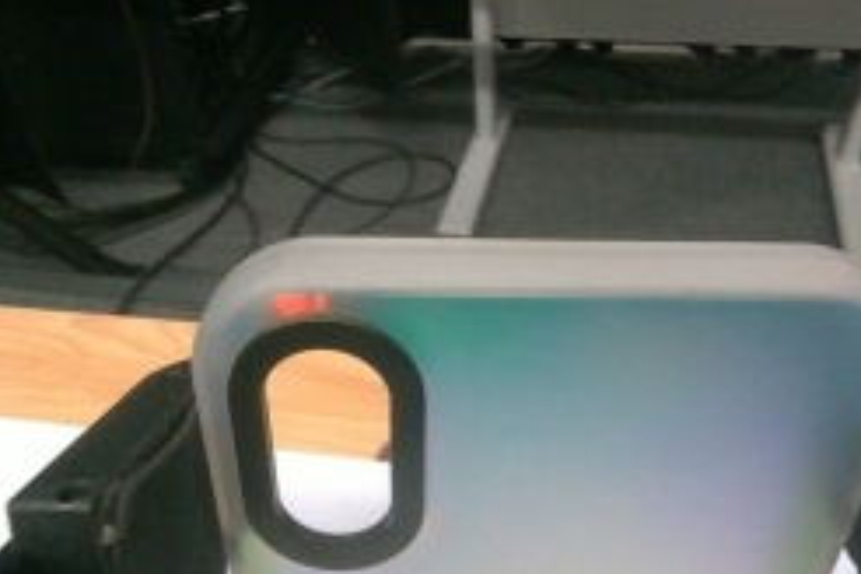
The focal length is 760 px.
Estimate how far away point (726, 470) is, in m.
0.07
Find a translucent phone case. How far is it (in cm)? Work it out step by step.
Position in the image: (558, 516)
Edge pixels: (218, 507), (859, 507)
Span in pixels = 859 - 218 = 641 px
Physical span ≈ 6.6 cm
Distance = focal length * physical span / span in pixels = 760 * 6.6 / 641 = 7.8 cm
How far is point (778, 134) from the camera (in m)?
1.70
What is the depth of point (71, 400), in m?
0.41
